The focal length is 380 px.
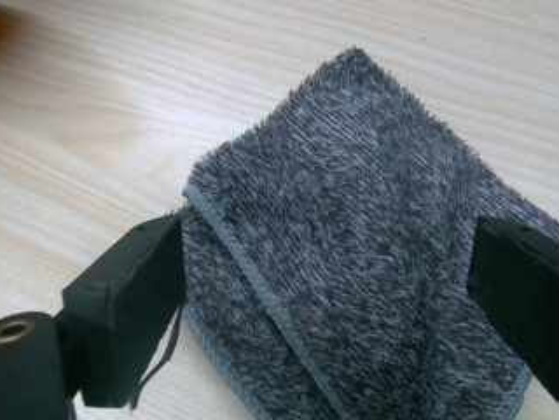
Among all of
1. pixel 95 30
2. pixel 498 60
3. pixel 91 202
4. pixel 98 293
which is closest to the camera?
pixel 98 293

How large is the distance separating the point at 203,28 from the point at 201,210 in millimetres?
135

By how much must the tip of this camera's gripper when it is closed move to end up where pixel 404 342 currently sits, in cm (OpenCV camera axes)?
(3.1, 4.0, 2.1)

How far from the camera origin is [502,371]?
0.128m

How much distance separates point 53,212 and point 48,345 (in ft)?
0.507

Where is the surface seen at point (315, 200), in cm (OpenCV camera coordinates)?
(1.6, -0.4, 16.6)

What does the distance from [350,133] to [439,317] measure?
85 millimetres

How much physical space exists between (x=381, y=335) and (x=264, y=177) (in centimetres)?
7.9

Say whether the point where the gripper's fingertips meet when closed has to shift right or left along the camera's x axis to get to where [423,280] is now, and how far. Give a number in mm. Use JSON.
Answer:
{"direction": "right", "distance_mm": 43}

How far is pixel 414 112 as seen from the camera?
6.97 inches

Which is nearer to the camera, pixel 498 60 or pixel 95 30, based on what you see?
pixel 498 60

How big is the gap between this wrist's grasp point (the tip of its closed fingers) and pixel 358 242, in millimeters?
43

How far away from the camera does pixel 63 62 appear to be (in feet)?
0.752

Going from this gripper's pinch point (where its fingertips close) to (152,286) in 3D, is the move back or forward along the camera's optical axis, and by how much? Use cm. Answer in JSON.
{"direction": "back", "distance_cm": 3.4}

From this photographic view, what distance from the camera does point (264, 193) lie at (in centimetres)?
16.3

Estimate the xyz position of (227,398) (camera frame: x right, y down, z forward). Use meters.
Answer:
(-0.021, 0.075, 0.153)

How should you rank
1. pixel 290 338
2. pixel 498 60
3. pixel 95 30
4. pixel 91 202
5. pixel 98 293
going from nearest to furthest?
pixel 98 293 → pixel 290 338 → pixel 91 202 → pixel 498 60 → pixel 95 30

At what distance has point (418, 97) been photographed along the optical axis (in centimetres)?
20.7

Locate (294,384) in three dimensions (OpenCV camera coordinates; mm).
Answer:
(6, 63, 138)

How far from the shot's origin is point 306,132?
176 millimetres

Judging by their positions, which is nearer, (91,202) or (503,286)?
(503,286)

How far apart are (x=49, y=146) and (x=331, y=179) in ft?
0.499

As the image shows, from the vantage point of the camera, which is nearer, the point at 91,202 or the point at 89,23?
the point at 91,202

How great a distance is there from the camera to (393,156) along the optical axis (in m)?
0.166

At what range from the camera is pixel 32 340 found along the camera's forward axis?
2.30 inches

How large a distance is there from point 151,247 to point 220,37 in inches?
7.44

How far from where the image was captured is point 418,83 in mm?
210
